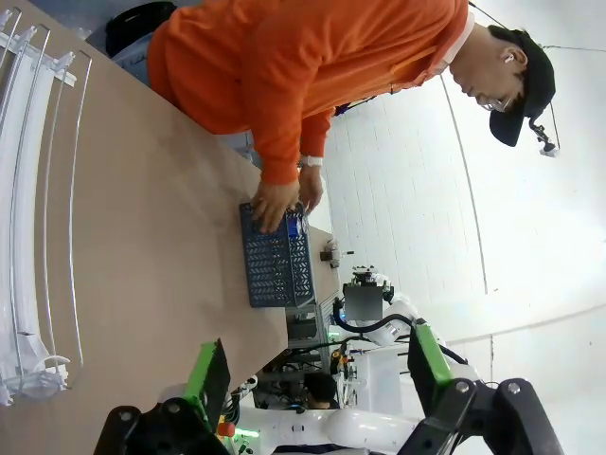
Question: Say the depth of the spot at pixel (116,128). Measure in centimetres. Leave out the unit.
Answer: 43.9

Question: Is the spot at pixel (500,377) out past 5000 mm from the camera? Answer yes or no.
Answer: no

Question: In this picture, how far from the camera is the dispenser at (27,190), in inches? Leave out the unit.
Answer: 10.9

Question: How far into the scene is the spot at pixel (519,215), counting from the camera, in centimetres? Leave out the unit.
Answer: 338.1

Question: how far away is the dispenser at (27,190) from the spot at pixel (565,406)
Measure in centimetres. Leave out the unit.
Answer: 481.3

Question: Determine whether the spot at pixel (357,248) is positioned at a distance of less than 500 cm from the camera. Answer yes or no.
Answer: yes

